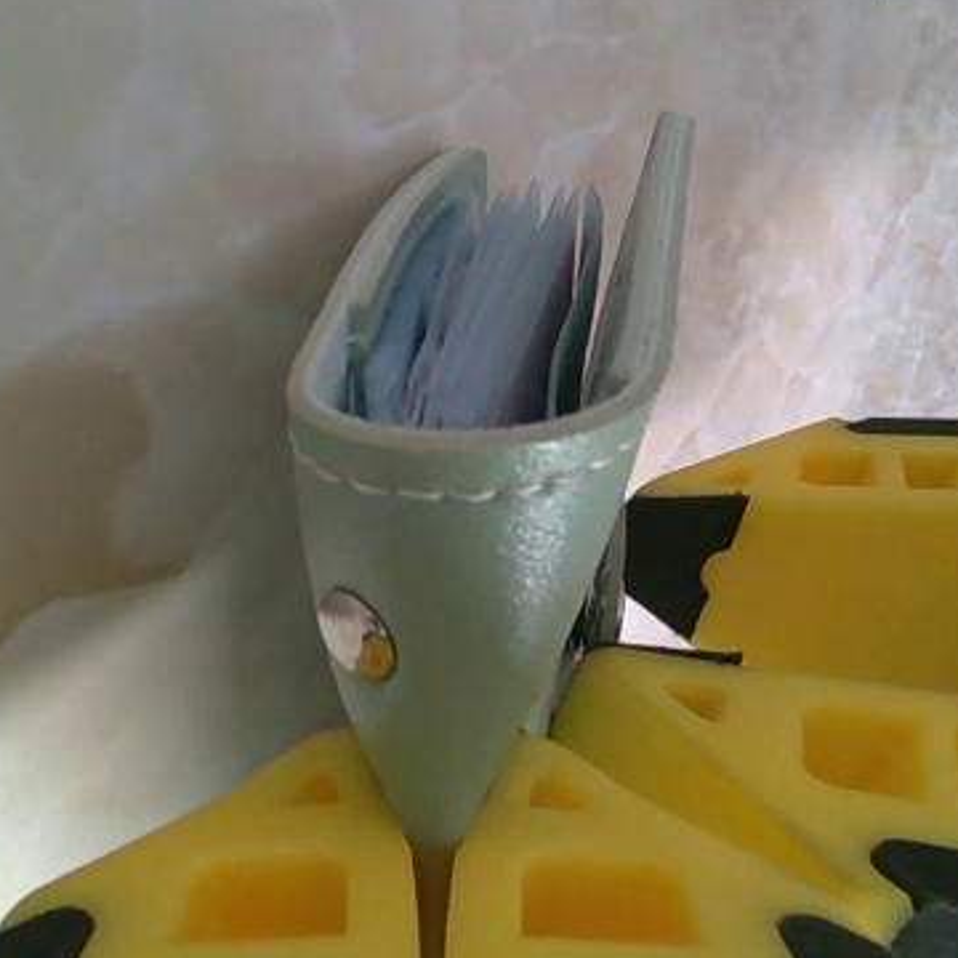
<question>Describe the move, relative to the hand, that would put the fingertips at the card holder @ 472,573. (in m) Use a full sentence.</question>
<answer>The TCP reaches the card holder @ 472,573 after a tool-frame translation of 0.00 meters to the right, 0.03 meters up and 0.01 meters back.</answer>
